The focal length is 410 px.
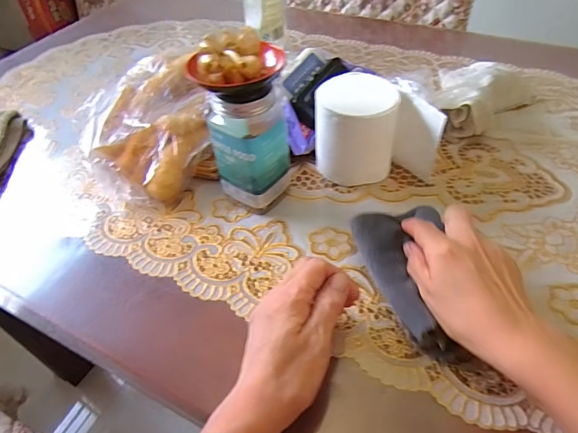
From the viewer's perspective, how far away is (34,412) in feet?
3.80

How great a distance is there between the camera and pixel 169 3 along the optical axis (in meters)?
1.07

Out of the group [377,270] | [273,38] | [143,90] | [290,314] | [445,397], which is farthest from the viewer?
[273,38]

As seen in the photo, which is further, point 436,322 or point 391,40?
point 391,40

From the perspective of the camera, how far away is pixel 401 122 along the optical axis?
0.48 metres

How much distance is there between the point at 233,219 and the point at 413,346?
0.24m

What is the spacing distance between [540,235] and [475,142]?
169 millimetres

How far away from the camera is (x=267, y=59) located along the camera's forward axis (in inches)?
15.83

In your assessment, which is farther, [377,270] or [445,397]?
[377,270]

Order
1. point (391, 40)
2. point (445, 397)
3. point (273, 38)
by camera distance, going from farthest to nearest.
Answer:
point (391, 40) > point (273, 38) > point (445, 397)

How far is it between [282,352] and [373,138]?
272 mm

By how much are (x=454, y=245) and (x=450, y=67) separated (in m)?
0.46

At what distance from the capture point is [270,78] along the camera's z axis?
39.9cm

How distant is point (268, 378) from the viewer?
0.924 ft

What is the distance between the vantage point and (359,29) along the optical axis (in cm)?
104.2

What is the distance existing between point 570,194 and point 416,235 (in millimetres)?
231

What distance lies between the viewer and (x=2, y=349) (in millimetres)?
1082

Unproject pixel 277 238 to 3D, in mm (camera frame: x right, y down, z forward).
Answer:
(-13, 24, 455)

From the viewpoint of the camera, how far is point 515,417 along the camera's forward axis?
0.32 m

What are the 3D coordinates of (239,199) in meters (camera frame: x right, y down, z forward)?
(-0.058, -0.020, 0.481)

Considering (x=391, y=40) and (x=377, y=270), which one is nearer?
(x=377, y=270)

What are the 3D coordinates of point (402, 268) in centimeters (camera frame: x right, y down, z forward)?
(10.6, 4.9, 38.4)

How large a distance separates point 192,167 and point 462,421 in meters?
0.39
